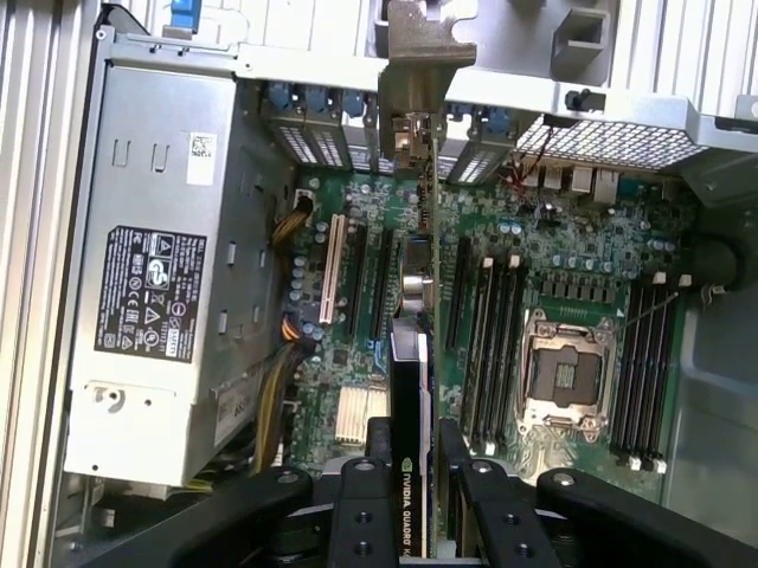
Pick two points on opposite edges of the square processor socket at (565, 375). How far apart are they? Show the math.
Physical size ≈ 8.2 cm
Edge pixels: (560, 426), (571, 325)
Size in pixels = √((571 − 560)² + (426 − 325)²) = 102 px
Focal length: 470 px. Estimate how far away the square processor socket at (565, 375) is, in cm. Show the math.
Distance from the camera = focal length × physical size / size in pixels = 470 × 8.2 / 102 = 37.8 cm
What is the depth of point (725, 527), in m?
0.311
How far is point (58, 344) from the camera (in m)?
0.235
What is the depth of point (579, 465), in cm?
37.6
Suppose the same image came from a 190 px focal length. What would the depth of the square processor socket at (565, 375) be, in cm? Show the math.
Distance from the camera = focal length × physical size / size in pixels = 190 × 8.2 / 102 = 15.3 cm
